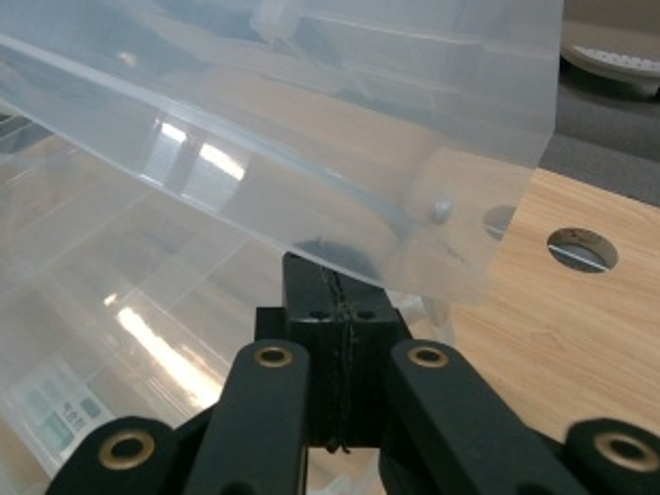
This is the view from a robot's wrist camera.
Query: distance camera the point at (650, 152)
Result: It's about 57.3 in away.
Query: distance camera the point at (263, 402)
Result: It's about 2.4 in away.
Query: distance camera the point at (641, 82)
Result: It's about 63.8 in away.
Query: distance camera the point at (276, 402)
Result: It's about 2.4 in away.
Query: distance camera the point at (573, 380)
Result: It's about 12.2 in away.
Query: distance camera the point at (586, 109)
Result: It's about 63.9 in away.
